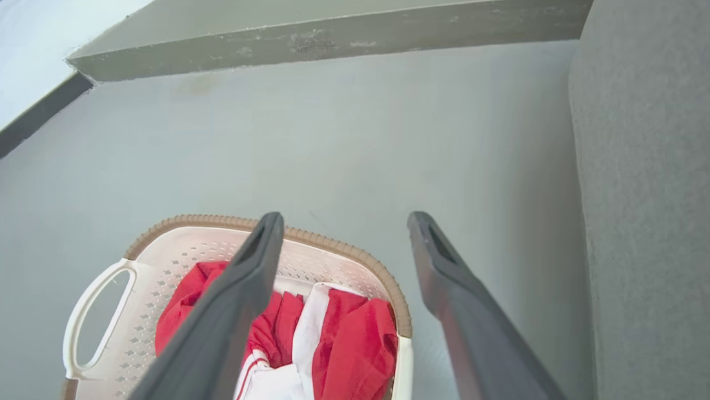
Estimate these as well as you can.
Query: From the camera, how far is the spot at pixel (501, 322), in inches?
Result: Around 3 in
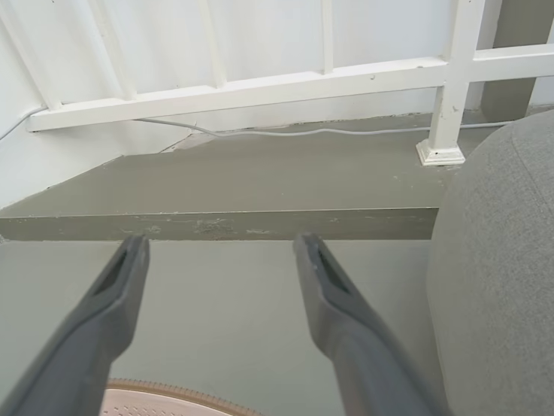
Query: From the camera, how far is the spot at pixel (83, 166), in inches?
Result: Around 35 in
